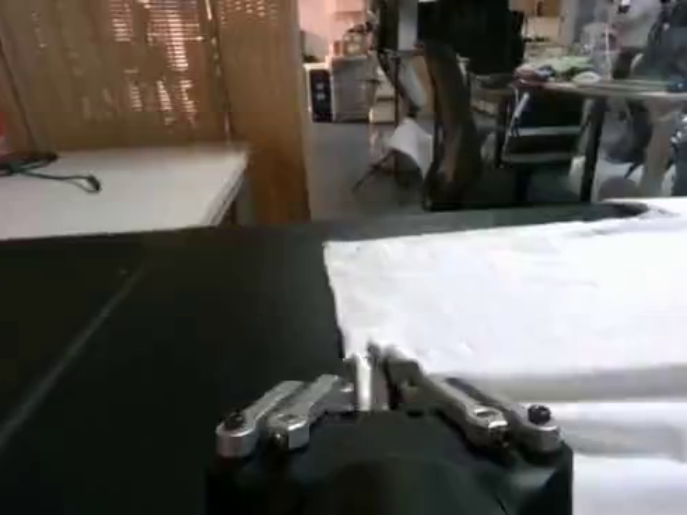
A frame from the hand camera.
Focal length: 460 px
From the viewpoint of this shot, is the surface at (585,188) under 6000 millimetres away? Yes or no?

Yes

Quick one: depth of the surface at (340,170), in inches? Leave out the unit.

161.8

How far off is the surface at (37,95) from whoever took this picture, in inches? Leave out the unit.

45.7

